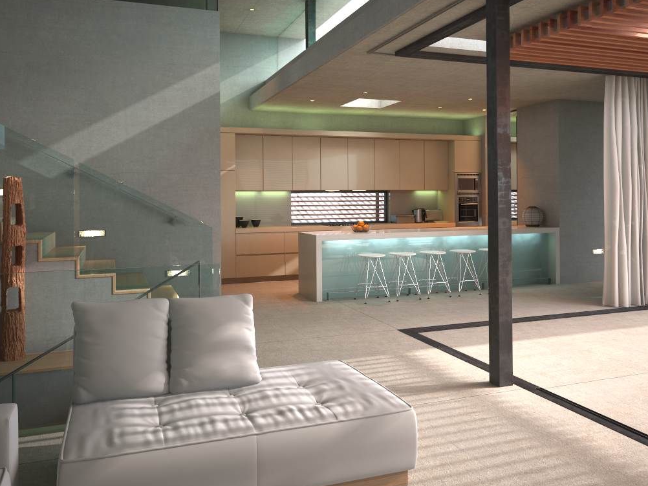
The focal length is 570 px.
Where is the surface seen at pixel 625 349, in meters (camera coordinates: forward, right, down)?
(5.43, 2.80, 0.98)

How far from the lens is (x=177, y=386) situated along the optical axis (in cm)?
306

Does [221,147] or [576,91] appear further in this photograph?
[221,147]

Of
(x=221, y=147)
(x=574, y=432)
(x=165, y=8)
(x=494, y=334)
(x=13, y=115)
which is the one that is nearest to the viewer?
(x=574, y=432)

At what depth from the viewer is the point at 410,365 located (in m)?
4.88

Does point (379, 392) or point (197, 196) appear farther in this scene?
point (197, 196)

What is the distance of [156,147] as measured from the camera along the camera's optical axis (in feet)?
22.7

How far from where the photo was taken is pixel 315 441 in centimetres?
265

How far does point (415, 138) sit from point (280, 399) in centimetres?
827

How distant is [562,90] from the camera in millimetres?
8214

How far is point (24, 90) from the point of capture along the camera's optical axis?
251 inches

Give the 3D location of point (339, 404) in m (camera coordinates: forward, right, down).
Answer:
(2.86, 0.08, 0.78)

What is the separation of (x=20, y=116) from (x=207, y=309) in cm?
463

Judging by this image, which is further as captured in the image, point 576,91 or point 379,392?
point 576,91

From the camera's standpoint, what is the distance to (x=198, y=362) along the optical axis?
3.08m

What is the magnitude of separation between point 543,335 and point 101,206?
461 cm

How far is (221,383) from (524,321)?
14.6 feet

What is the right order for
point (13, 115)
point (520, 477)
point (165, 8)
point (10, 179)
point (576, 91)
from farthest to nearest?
point (576, 91) → point (165, 8) → point (13, 115) → point (10, 179) → point (520, 477)

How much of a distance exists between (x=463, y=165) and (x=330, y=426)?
886 centimetres

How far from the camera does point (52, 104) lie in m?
6.49

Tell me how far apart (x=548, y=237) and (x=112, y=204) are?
6.80 m

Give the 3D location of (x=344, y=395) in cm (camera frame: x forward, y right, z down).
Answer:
(300, 10, 77)

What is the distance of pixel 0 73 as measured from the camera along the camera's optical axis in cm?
628
